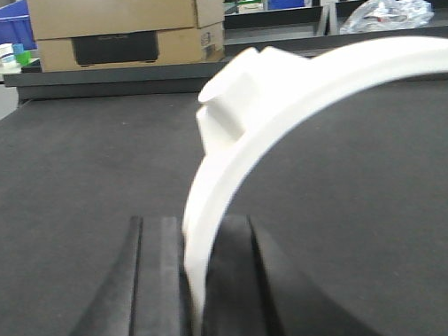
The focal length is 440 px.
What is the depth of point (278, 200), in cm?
65.5
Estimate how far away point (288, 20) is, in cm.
183.8
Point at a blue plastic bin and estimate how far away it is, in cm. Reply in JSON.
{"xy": [5, 24], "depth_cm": 182.1}
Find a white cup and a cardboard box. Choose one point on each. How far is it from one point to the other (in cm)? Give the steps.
White cup: at (3, 50), depth ≈ 178.0 cm
Cardboard box: at (159, 19), depth ≈ 105.8 cm
Difference in the image plane ≈ 68.4 cm
Depth difference = 178.0 − 105.8 = 72.2 cm
Distance = √(difference in the image plane² + depth difference²) = √(68.4² + 72.2²) = 99.5 cm
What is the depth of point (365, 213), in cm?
59.9
